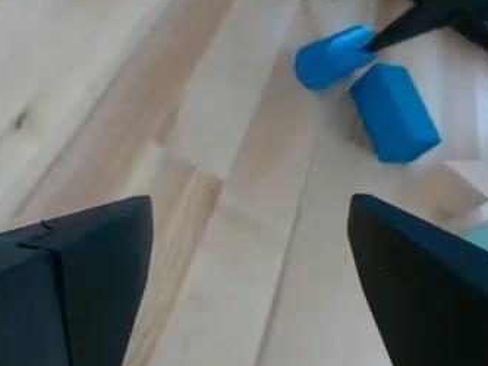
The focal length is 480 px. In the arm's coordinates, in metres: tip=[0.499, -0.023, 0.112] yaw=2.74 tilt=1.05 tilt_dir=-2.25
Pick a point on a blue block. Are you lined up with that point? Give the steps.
Blue block: at (386, 95)
Going straight down, the gripper lands at: (115, 334)
Offset right in the image: about 0.155 m
Offset up in the image: about 0.157 m
Image right, in the arm's axes = (cos(yaw), sin(yaw)) = (cos(2.74), sin(2.74)) = (-0.920, 0.391)
Image up, in the arm's axes = (-sin(yaw), cos(yaw)) = (-0.391, -0.920)
Move = offset right * image right + offset up * image up = 0.155 * (-0.920, 0.391) + 0.157 * (-0.391, -0.920) = (-0.204, -0.084) m
Target = tip + move = (0.499, -0.023) + (-0.204, -0.084) = (0.295, -0.107) m
Distance to move = sqrt((-0.204)^2 + (-0.084)^2) = 0.221 m
Lined up (within 0.02 m)? 0.221 >= 0.02, so no
